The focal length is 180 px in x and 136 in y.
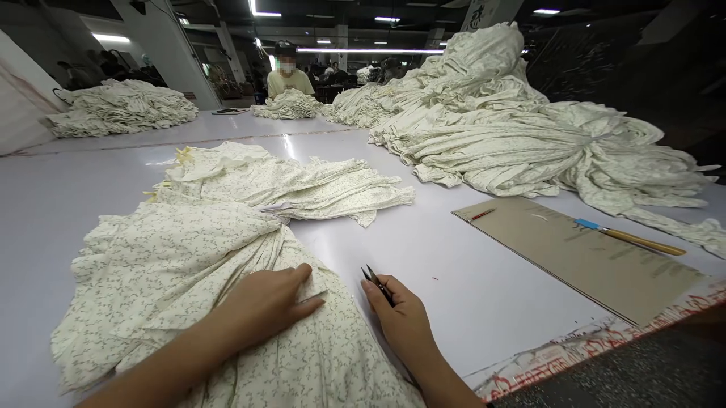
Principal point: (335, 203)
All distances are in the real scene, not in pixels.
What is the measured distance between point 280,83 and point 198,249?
2.097 metres

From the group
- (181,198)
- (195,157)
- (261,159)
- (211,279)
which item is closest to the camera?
(211,279)

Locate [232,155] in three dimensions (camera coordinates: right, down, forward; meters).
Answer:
(-0.209, -0.130, 0.359)

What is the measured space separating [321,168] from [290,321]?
39.8cm

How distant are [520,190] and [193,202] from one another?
76.0 cm

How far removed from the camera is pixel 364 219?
407 millimetres

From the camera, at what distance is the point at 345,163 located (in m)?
0.509

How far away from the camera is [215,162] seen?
0.336 metres

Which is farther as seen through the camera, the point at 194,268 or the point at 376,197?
the point at 376,197

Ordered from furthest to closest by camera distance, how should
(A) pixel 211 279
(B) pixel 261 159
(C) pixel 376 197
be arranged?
1. (C) pixel 376 197
2. (B) pixel 261 159
3. (A) pixel 211 279

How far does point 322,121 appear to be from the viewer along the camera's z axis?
1.416 metres

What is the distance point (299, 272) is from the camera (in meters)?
0.221

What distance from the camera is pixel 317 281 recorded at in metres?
0.259

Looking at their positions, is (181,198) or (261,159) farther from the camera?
(261,159)

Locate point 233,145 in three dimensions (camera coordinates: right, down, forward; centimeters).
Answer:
(-22.3, -17.1, 38.7)

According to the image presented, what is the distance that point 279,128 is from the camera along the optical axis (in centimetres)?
141.1

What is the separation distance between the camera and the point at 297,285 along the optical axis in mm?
201

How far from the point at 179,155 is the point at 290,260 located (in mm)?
300

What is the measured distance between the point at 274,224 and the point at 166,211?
143 millimetres

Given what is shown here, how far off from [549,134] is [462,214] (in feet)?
1.251

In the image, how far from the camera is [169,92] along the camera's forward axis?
117.9 centimetres

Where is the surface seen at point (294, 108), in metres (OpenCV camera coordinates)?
(-0.291, -0.898, 1.249)
